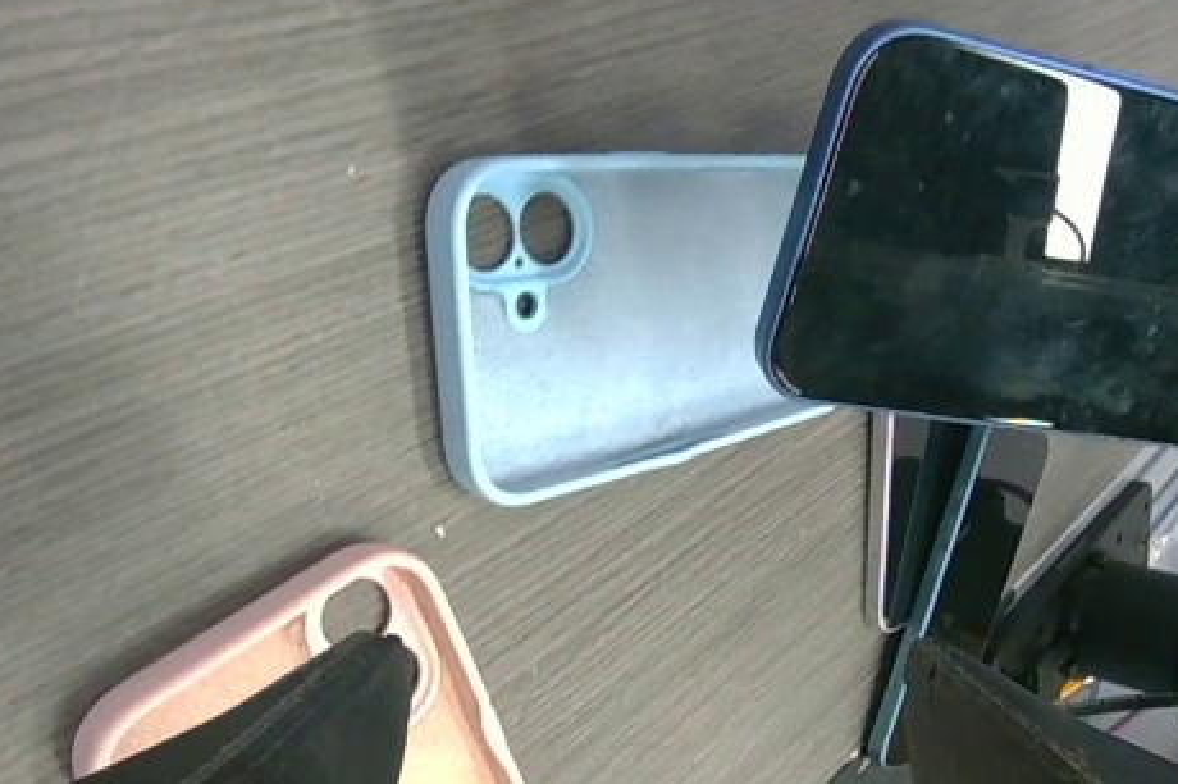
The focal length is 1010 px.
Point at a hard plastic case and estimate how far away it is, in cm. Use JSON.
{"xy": [603, 365], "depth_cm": 25.1}
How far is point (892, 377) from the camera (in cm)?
20.1
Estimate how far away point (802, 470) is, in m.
0.329
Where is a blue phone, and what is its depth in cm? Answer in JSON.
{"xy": [1035, 239], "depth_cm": 19.2}
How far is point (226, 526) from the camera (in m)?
0.189
